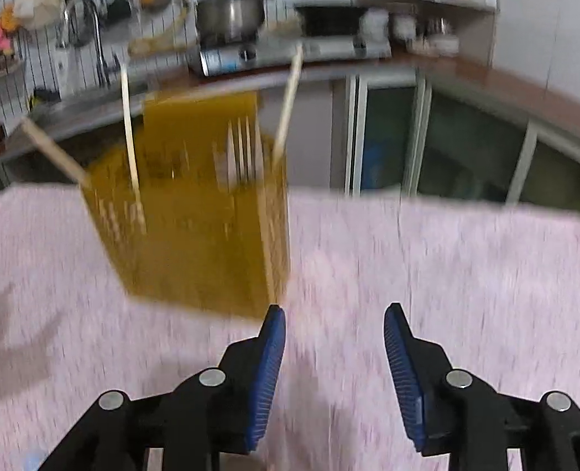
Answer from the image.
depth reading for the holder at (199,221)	0.22 meters.
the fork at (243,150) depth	0.27 meters.
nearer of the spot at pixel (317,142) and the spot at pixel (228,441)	The spot at pixel (228,441).
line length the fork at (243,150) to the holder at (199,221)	0.08 meters.
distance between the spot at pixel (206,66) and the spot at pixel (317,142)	0.51 meters.
